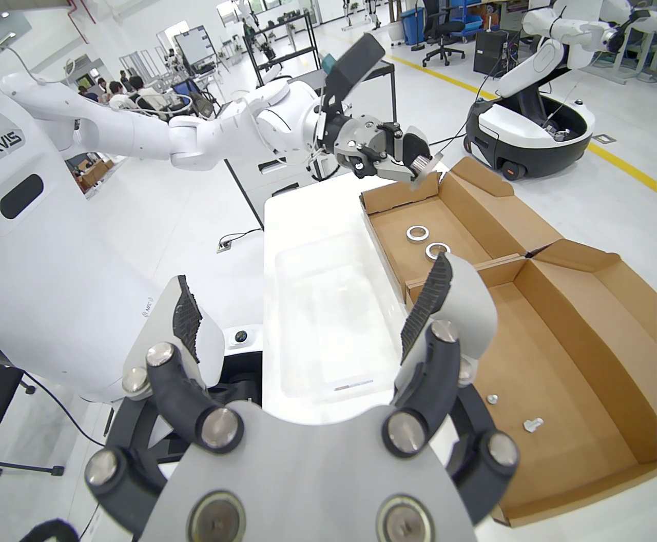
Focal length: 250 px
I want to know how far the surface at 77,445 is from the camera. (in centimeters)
114.4
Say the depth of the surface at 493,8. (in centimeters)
351.3
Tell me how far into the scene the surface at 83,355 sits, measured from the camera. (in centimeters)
33.7
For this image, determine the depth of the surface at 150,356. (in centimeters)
7.4
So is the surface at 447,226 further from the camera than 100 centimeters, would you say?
nope
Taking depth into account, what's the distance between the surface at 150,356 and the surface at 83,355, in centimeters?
40.1
